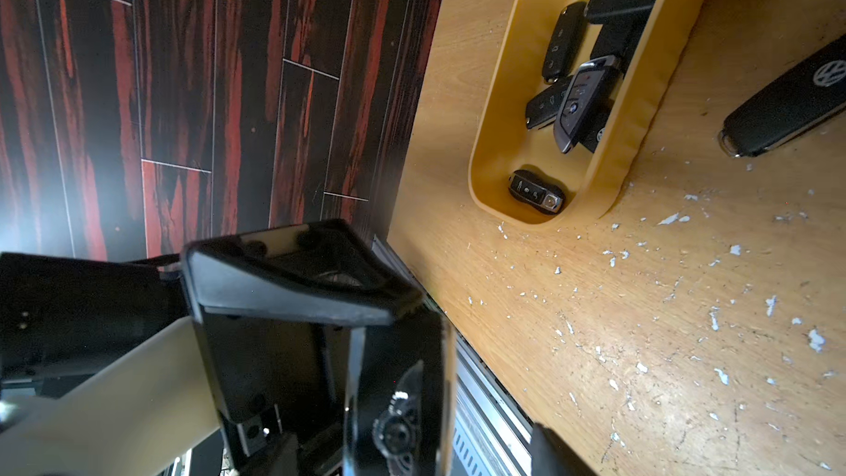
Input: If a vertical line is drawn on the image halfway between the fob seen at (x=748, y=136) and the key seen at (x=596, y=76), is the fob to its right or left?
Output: right
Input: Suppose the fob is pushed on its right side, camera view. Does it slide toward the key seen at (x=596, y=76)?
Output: yes
